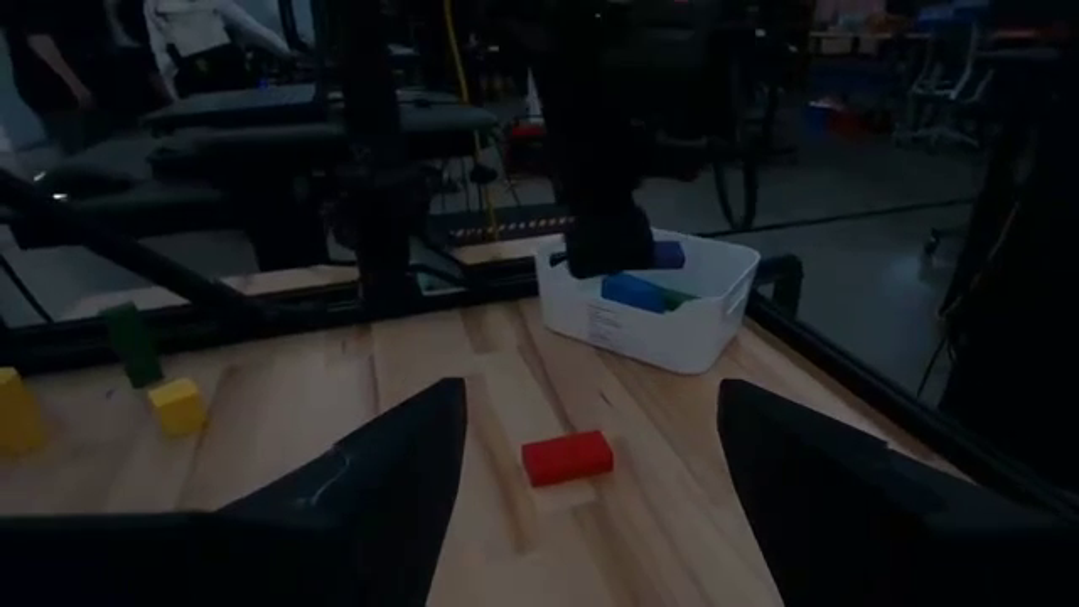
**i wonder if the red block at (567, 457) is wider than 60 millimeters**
nope

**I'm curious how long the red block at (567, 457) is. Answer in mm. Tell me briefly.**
Probably 63 millimeters.

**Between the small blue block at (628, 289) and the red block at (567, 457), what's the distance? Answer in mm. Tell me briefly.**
I'd say 236 millimeters.

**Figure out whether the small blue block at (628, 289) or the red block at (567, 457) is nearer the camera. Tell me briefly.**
The closer one is the red block.

